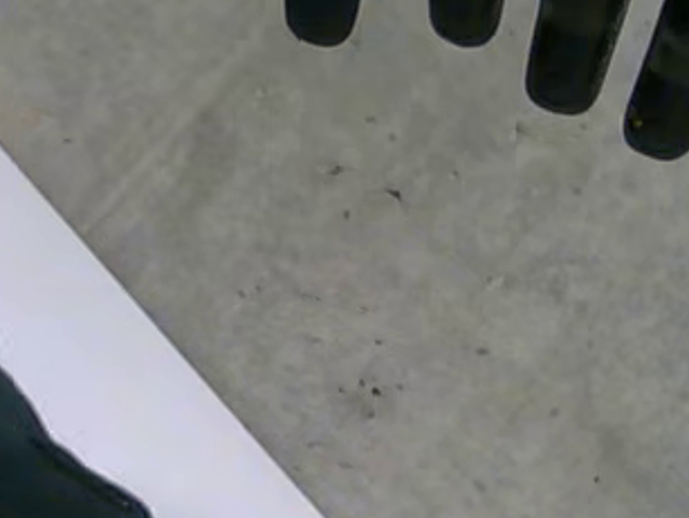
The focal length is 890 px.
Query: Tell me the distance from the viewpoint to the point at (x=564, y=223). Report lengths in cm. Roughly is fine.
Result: ~50 centimeters
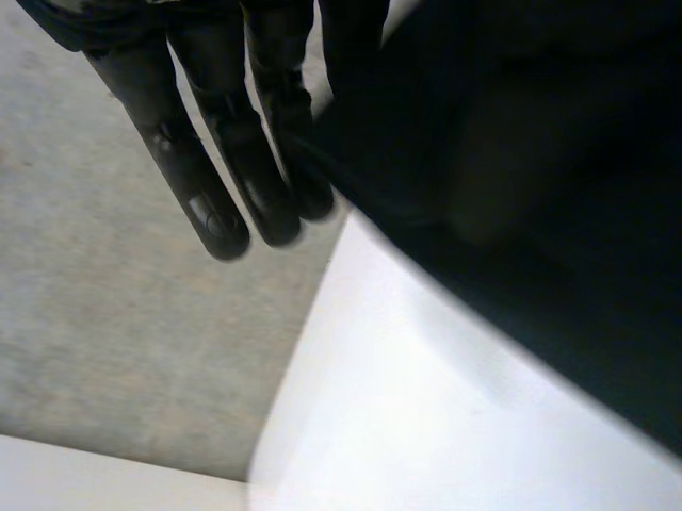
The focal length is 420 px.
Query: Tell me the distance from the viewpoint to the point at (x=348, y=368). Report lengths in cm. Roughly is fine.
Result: ~43 centimeters
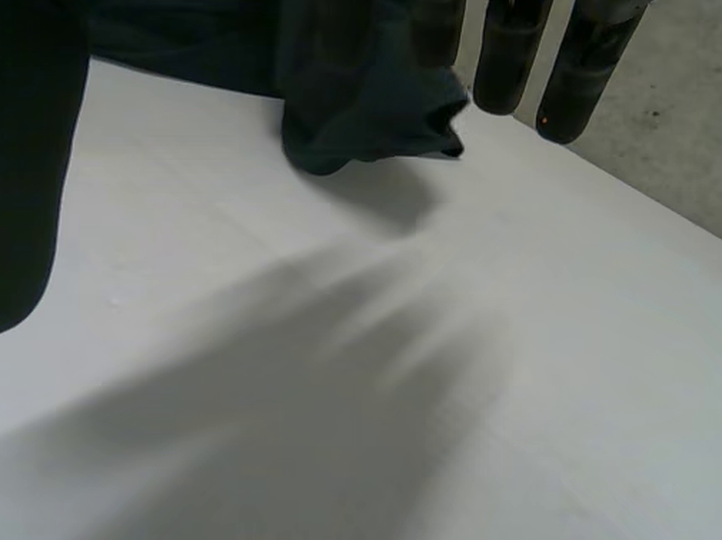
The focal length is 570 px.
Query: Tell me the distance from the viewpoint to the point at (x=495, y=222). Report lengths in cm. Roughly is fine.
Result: ~35 centimeters
